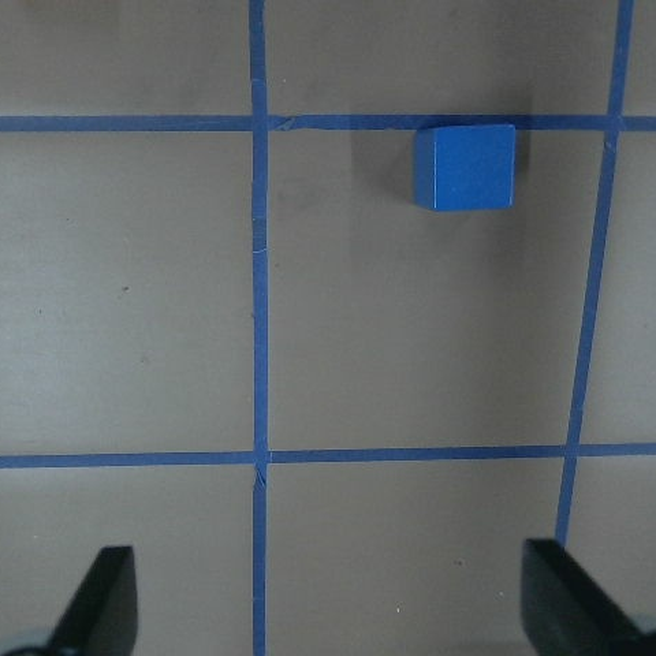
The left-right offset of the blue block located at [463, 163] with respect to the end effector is 9.9 cm right.
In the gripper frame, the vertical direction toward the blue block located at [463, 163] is up.
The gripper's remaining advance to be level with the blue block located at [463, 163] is 23.7 cm.
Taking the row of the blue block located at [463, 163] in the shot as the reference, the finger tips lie below it.
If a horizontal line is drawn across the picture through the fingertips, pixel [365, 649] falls below it.
